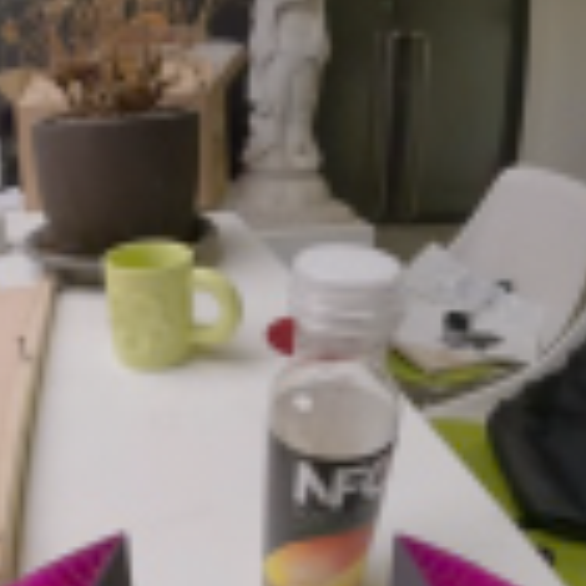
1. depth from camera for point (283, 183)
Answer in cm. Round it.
about 247 centimeters
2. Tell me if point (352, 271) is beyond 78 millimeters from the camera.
yes
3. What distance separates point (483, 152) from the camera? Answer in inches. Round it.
about 149 inches
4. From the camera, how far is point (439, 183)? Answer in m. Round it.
about 3.74 meters
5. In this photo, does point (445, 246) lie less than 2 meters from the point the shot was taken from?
no
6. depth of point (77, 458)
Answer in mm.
about 356 millimeters
